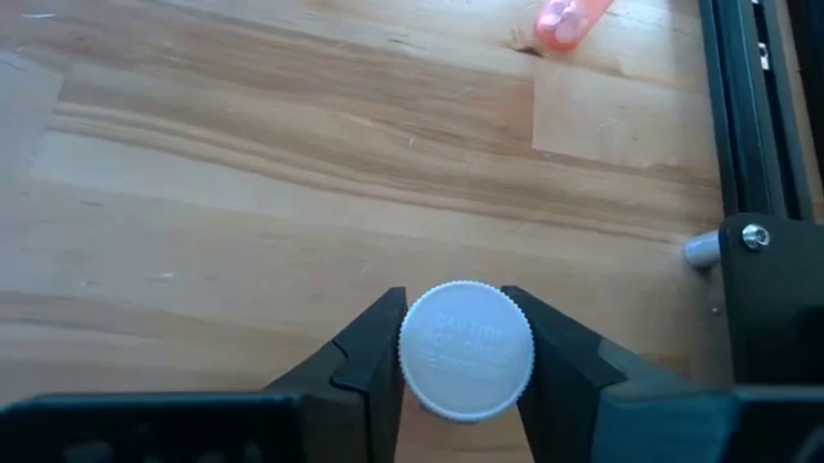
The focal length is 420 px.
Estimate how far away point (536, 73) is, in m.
0.181
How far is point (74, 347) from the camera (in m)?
0.121
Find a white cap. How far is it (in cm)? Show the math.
Pixel: (466, 350)
Opposite edges: (466, 281), (466, 421)
Size in pixels = 421 - 281 = 140 px
Actual size ~ 2.6 cm
Distance = focal length * actual size / size in pixels = 420 * 2.6 / 140 = 7.8 cm
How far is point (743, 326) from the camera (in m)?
0.138
